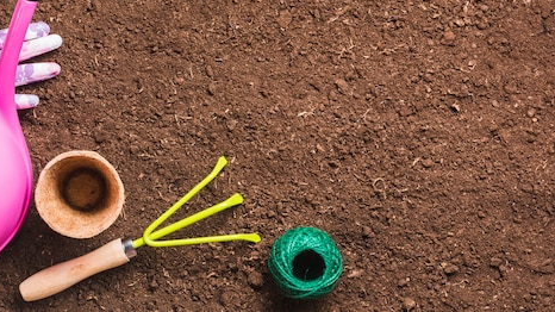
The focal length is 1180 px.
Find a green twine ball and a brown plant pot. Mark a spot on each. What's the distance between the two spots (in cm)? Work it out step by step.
Green twine ball: at (305, 263), depth ~ 119.3 cm
Brown plant pot: at (79, 194), depth ~ 118.8 cm
Offset in the image plane ~ 23.9 cm
Depth offset = 119.3 - 118.8 = 0.5 cm
Straight-line distance = sqrt(offset in the image plane**2 + depth offset**2) = sqrt(23.9**2 + 0.5**2) = 23.9 cm
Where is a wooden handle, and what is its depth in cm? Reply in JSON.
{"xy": [76, 269], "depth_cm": 117.6}
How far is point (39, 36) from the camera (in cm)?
121.6
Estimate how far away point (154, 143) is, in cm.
122.1
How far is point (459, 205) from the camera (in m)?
1.216
